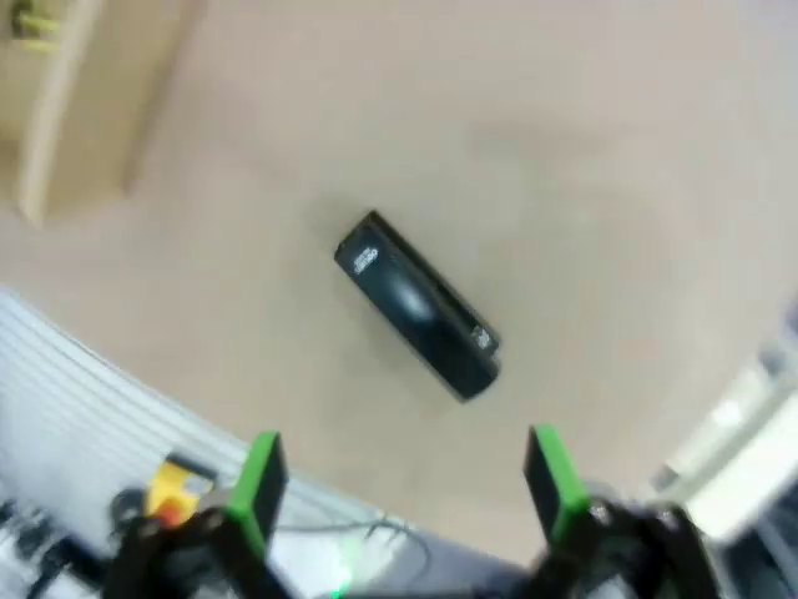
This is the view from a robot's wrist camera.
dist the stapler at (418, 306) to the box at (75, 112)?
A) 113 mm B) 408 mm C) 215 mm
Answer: C
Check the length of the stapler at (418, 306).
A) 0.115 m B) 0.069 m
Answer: A
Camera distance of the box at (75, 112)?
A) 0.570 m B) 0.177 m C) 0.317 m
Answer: B
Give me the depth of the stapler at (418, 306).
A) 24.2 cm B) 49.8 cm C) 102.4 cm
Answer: A
